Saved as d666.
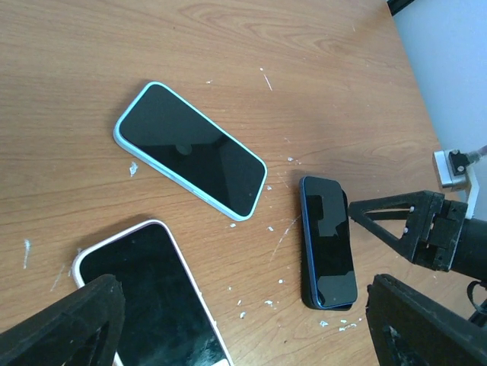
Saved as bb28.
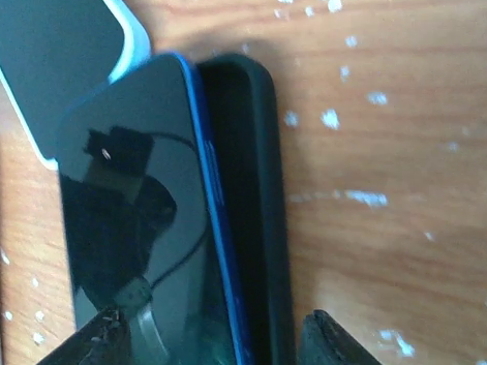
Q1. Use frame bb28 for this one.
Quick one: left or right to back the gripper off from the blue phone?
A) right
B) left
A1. A) right

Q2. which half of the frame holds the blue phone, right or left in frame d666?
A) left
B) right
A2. B) right

